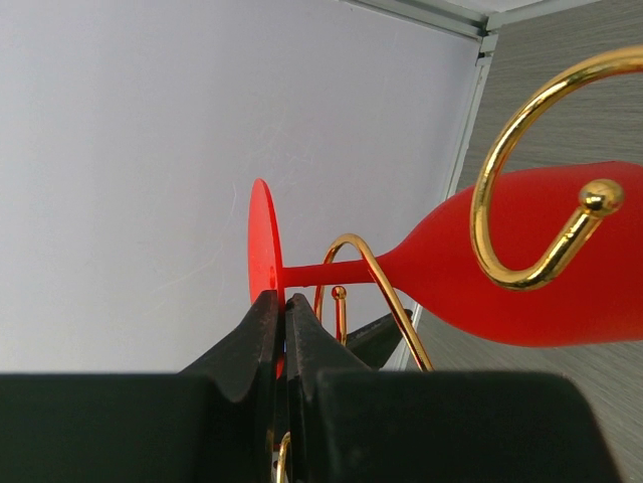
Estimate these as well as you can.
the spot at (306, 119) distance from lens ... 62.3 centimeters
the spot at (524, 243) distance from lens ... 17.5 centimeters
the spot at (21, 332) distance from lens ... 57.3 centimeters
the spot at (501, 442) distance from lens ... 3.1 centimeters
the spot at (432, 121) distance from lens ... 68.6 centimeters
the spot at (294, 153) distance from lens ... 63.2 centimeters
